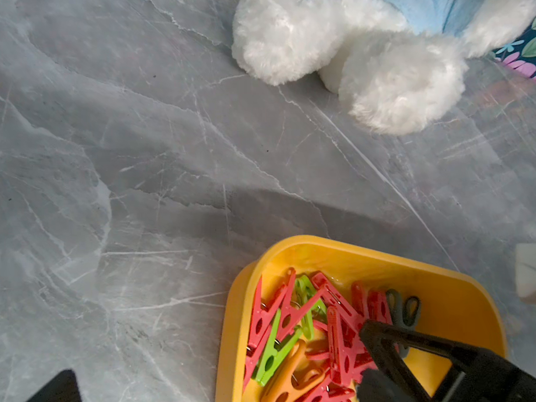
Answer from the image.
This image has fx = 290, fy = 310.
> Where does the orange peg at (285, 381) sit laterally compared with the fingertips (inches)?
right 1.9
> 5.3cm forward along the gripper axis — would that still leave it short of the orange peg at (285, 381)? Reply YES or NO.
YES
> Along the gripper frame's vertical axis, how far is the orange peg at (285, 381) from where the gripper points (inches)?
down 4.8
